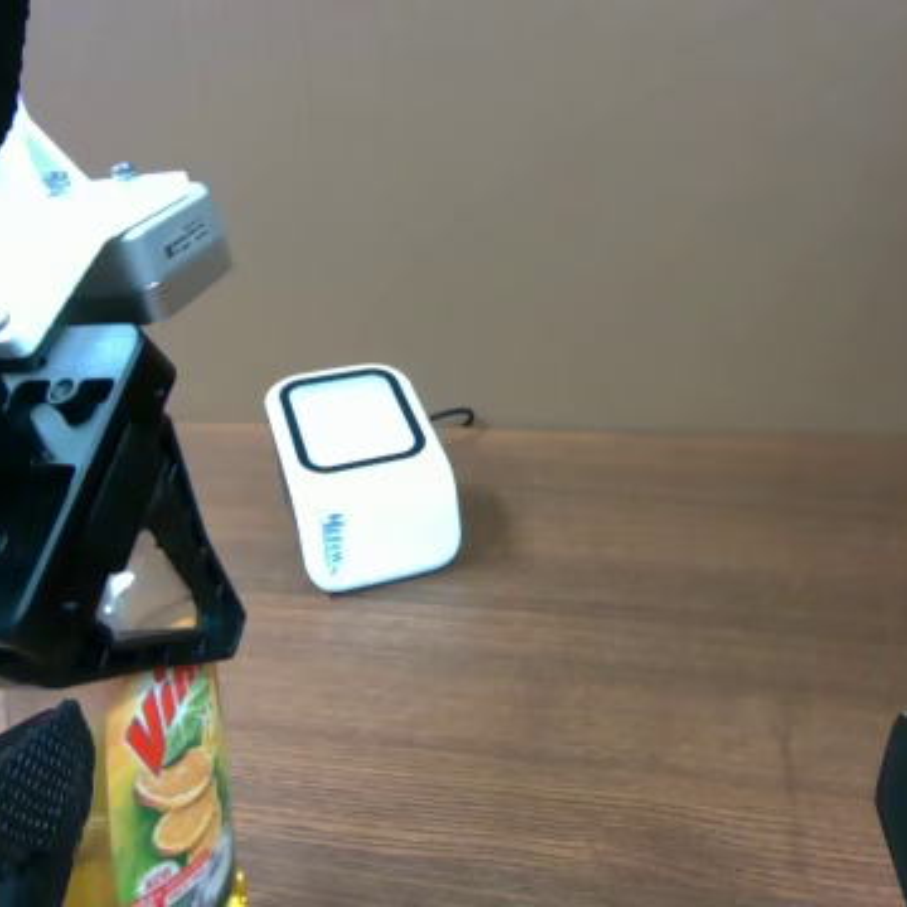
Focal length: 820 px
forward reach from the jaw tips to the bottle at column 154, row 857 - 7.9 cm
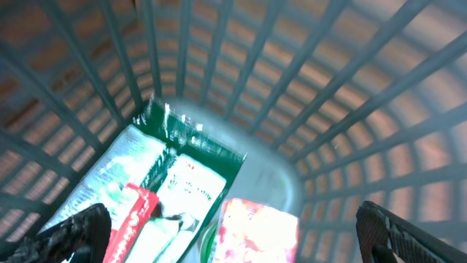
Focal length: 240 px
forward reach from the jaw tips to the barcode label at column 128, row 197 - 9.4 cm
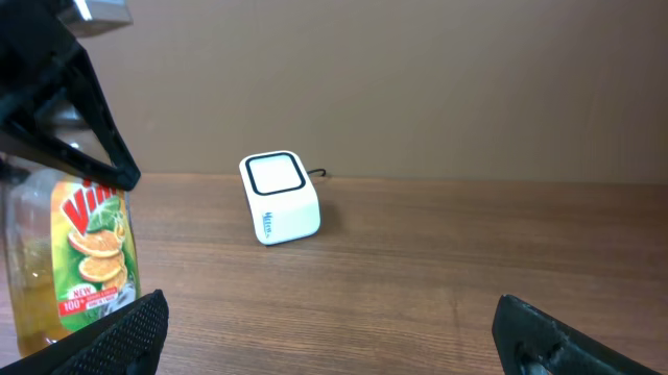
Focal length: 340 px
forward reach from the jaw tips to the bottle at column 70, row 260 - 7.0 cm
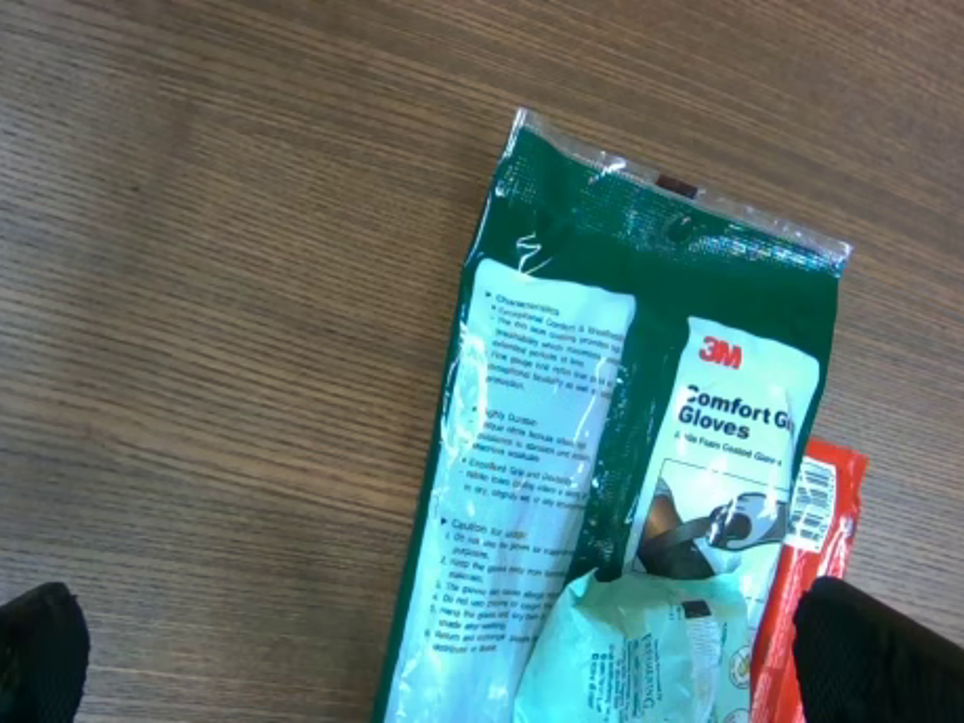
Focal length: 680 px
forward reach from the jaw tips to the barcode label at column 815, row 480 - 12.8 cm
